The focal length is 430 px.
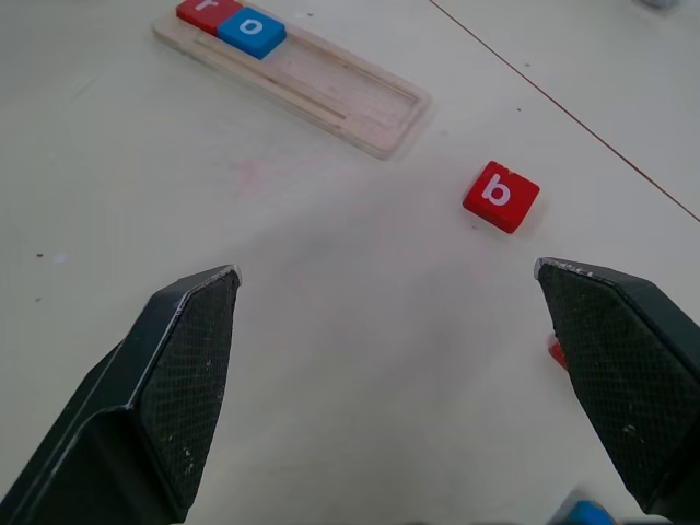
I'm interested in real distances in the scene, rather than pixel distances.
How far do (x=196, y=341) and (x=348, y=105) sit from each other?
0.207m

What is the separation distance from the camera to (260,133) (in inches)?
9.28

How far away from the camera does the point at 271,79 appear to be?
0.828 feet

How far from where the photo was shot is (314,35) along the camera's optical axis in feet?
0.878

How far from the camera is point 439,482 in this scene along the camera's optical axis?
14.5 cm

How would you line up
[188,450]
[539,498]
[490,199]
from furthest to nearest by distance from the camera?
[490,199], [539,498], [188,450]

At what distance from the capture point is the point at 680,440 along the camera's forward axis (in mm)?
61

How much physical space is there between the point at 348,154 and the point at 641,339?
0.188 metres

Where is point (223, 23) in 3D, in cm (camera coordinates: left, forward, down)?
(7.2, 25.5, -14.2)

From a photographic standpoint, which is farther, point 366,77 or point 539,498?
point 366,77

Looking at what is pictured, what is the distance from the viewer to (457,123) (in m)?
0.253

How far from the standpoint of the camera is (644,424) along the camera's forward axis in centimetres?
6.6

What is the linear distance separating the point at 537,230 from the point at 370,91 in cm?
12.7

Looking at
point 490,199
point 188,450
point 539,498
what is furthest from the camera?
point 490,199

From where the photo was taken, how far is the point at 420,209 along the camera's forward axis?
0.220 metres

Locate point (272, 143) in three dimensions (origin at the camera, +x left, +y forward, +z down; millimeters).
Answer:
(39, 233, -64)

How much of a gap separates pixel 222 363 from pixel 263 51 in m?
0.221

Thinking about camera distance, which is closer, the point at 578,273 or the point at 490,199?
the point at 578,273

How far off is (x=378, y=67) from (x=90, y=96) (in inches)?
6.62

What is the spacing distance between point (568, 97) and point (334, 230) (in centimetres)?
18.5

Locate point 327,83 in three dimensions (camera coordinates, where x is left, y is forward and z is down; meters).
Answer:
(0.010, 0.258, -0.107)

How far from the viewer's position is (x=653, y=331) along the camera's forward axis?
6.5 centimetres

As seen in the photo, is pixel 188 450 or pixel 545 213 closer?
pixel 188 450
